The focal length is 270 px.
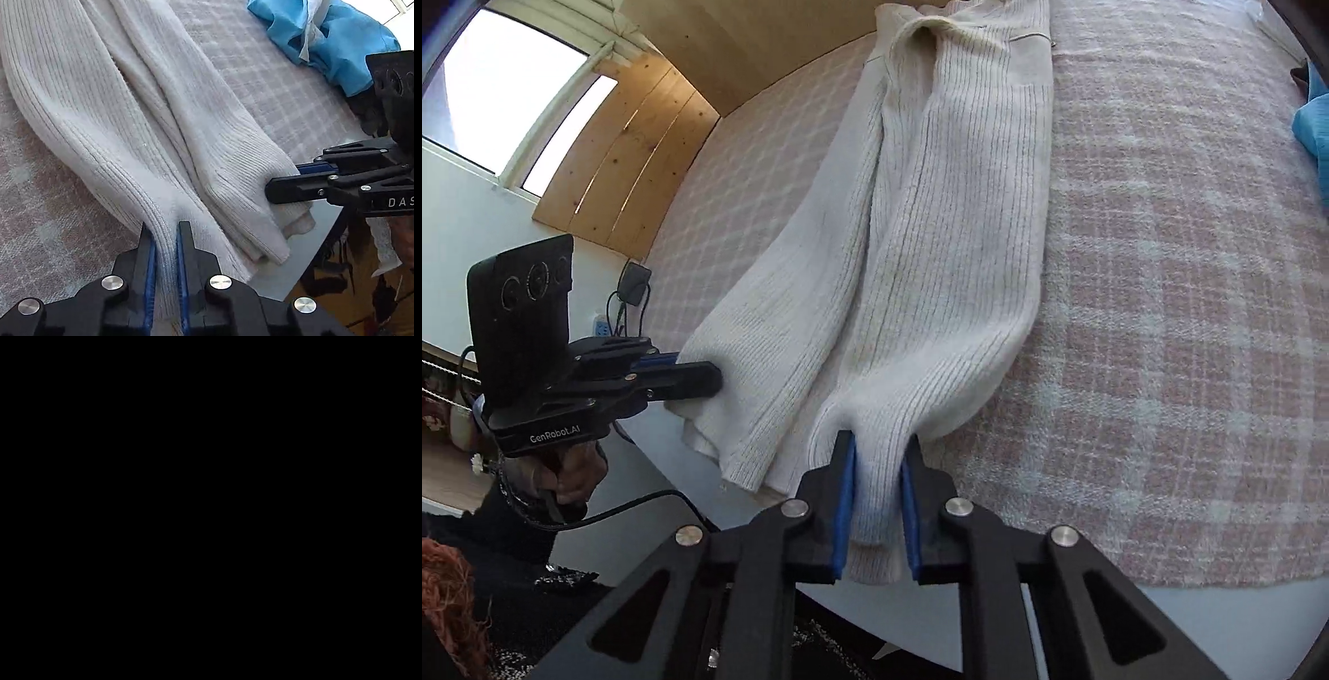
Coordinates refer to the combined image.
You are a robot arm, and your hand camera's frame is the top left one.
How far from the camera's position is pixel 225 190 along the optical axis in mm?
184

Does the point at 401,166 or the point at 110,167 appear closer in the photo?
the point at 110,167

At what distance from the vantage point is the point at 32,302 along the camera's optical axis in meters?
0.062

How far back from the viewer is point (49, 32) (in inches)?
6.01

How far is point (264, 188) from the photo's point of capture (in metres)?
0.194

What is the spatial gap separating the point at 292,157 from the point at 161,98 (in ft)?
0.569

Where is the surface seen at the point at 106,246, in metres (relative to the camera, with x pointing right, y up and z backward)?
(-0.064, -0.052, -0.163)

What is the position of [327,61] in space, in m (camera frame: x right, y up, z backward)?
(0.196, 0.165, -0.382)

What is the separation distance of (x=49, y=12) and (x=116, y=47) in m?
0.061

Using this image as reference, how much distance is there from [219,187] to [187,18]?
218 millimetres

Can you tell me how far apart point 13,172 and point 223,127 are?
0.512 feet

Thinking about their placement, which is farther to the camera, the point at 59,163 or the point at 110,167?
the point at 59,163

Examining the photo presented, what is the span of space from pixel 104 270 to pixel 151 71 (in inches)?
5.76

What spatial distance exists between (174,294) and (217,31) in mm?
303

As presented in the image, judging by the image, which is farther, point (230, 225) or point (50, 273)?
point (230, 225)

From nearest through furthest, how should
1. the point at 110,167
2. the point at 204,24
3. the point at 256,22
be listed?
the point at 110,167 < the point at 204,24 < the point at 256,22

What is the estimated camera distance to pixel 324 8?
0.362m

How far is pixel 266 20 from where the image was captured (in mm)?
375

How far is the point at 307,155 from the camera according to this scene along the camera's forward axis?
319mm

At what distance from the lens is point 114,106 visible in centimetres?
16.4

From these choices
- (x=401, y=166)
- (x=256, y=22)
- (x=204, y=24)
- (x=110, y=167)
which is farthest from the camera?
(x=256, y=22)

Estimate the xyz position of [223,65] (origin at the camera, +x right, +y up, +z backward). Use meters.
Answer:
(0.021, 0.114, -0.291)

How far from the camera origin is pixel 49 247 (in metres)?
0.141
